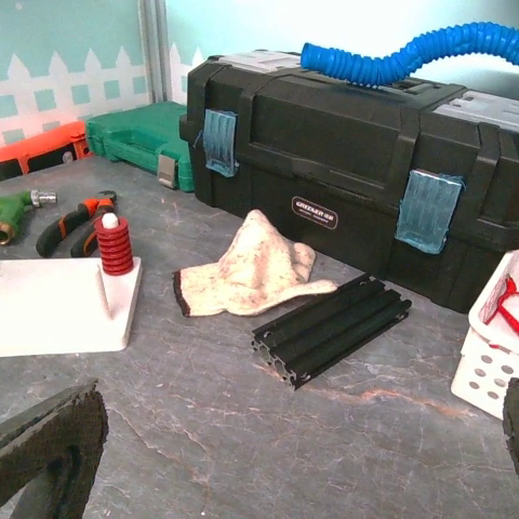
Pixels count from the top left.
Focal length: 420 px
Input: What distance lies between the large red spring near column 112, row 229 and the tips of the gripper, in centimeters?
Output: ~33.4 centimeters.
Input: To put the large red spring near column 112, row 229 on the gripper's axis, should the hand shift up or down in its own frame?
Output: Down.
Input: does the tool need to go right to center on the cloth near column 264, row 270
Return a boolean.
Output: False
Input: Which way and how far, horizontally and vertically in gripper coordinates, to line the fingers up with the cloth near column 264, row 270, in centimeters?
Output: 3.1 centimeters left / 12.5 centimeters down.
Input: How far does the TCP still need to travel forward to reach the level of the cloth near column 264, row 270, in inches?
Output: ~11.5 inches.
